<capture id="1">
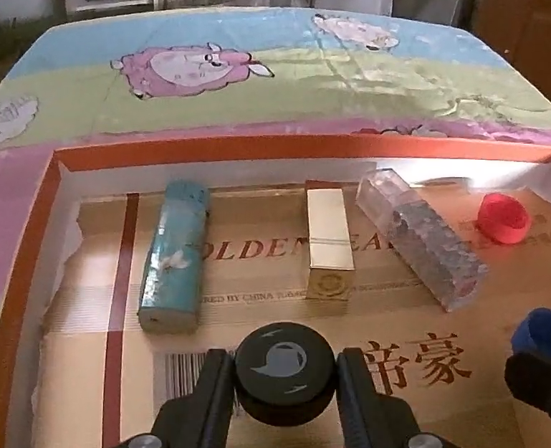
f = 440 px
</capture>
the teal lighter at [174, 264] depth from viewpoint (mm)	170
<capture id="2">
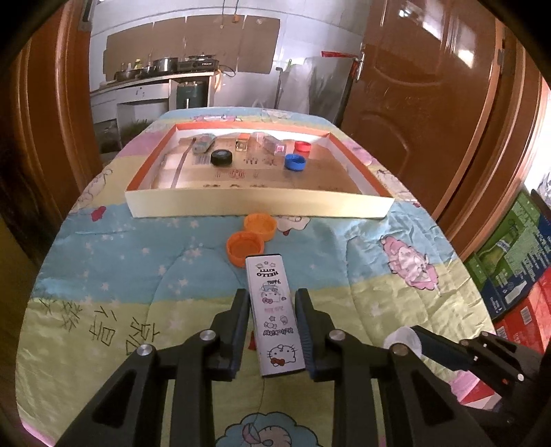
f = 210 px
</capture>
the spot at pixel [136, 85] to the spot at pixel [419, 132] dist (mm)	1855
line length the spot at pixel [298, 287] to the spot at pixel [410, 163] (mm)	696
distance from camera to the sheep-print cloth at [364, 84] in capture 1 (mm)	336
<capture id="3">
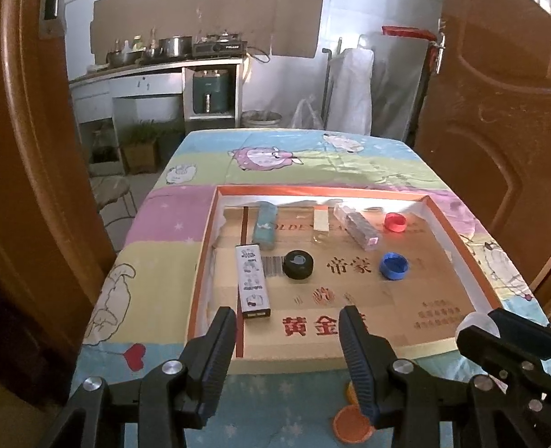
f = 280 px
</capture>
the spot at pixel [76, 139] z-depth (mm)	206
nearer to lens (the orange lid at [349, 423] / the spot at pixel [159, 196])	orange lid at [349, 423]
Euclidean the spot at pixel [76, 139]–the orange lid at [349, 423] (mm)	332
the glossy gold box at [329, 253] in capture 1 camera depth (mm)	173
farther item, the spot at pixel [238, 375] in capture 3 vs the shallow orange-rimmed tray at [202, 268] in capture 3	shallow orange-rimmed tray at [202, 268] in capture 3
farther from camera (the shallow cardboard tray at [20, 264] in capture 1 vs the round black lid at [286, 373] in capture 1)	shallow cardboard tray
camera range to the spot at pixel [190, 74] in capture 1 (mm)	333
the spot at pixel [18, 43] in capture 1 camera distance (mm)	1481
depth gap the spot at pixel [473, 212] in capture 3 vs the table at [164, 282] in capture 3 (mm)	452
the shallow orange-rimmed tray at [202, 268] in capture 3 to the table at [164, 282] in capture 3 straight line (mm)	47
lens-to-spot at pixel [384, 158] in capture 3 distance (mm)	547
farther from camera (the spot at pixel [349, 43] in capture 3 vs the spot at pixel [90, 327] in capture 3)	spot at pixel [349, 43] in capture 3
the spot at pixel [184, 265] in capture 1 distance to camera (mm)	171
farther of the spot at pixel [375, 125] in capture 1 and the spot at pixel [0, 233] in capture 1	spot at pixel [375, 125] in capture 1
